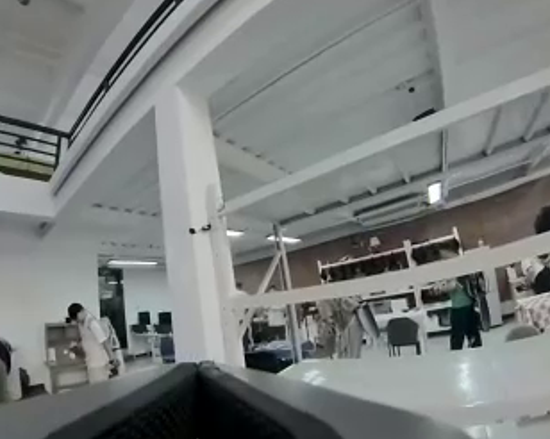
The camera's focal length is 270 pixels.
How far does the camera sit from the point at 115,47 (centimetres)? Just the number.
302.8
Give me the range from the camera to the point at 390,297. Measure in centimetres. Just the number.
553.4
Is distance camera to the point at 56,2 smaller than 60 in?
no
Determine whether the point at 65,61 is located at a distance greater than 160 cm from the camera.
yes
